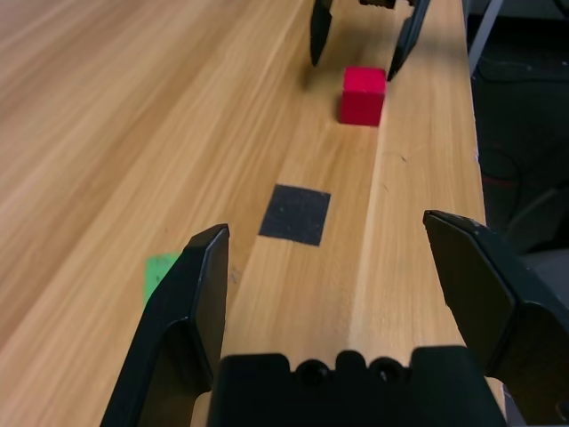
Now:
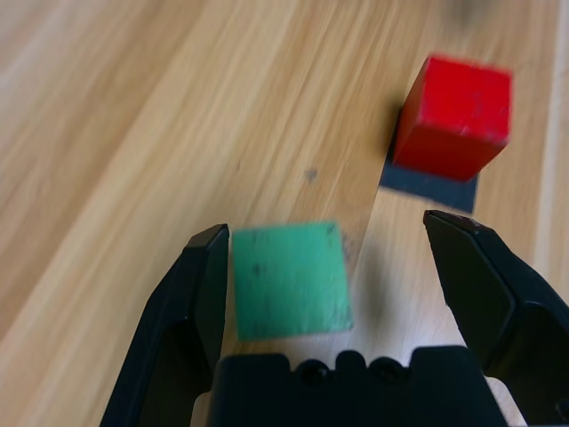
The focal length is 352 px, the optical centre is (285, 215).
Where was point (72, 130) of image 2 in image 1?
[59, 218]
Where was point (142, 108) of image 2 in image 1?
[106, 201]
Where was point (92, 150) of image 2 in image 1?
[71, 230]
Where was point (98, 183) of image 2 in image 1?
[73, 250]
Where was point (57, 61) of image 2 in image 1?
[53, 177]
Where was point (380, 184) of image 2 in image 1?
[259, 234]
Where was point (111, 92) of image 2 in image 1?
[87, 193]
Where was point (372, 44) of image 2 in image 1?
[259, 149]
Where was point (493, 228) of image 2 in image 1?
[332, 253]
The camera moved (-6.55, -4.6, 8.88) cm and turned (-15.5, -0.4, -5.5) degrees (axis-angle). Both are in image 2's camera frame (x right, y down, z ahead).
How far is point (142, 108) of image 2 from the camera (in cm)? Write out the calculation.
In image 1: (106, 201)
Lens distortion: small
With the camera's turn undone = (106, 201) rotated by (15.5, 0.4, 5.5) degrees = (106, 84)
Disparity in x = 106 - 142 = -36 px
Pixels from centre = 106 - 285 = -179 px
Depth = (focal length · move right - pixels from centre · move ahead) / disparity = (352 · (-6.55) - (-179) · 8.88) / (-36) = (-2305.6 - (-1589.52)) / (-36) = -716.08 / (-36) = 19.9 cm
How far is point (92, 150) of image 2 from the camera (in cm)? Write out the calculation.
In image 1: (71, 230)
Lens distortion: small
With the camera's turn undone = (71, 230) rotated by (15.5, 0.4, 5.5) degrees = (71, 112)
Disparity in y = 112 - 150 = -38 px
Pixels from centre = 112 - 215 = -103 px
Depth = (focal length · move down - pixels from centre · move ahead) / disparity = (352 · (-4.6) - (-103) · 8.88) / (-38) = (-1619.2 - (-914.64)) / (-38) = -704.56 / (-38) = 18.5 cm
